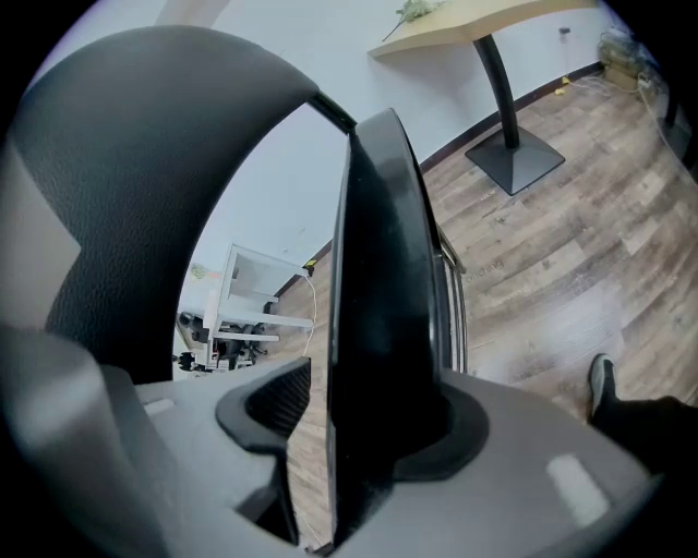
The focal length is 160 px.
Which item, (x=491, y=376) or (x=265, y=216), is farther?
(x=265, y=216)

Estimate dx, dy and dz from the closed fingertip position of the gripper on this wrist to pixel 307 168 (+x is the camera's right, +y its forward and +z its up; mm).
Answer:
(-236, 693, 662)

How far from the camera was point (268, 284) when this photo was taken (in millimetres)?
1766

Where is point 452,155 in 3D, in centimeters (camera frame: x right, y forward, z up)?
(62.6, 78.5, 76.2)

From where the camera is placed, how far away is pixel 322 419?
1.106m

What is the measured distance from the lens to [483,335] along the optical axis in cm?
55.0

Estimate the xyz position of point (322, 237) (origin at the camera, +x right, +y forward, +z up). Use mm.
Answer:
(-230, 1293, 331)

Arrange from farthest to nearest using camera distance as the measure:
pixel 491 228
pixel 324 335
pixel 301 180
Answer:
pixel 324 335, pixel 301 180, pixel 491 228

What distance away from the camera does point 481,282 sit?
0.601 meters

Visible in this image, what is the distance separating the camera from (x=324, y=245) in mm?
1386

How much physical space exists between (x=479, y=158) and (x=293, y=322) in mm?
1664

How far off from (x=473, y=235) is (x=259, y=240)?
1409 mm

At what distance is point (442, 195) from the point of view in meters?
0.809

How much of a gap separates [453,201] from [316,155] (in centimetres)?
76.6

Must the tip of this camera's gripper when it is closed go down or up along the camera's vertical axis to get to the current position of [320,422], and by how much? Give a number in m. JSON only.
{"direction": "down", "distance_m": 1.162}

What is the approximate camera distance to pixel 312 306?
1468 millimetres

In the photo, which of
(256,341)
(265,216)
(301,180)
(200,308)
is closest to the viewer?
(301,180)

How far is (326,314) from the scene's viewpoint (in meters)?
1.303

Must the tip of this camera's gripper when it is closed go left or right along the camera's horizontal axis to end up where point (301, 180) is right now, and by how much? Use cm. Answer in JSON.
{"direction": "left", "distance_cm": 27.9}

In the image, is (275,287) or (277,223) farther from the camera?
(275,287)

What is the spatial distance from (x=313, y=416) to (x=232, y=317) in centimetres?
108.1

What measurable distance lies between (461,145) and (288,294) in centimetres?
208.4

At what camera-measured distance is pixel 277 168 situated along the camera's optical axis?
0.760m

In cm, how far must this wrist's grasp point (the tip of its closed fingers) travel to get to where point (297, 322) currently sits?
130.2

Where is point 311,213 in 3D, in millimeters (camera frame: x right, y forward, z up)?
(-271, 1072, 447)

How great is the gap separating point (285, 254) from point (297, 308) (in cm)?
59.5

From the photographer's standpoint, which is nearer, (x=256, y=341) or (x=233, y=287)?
(x=233, y=287)
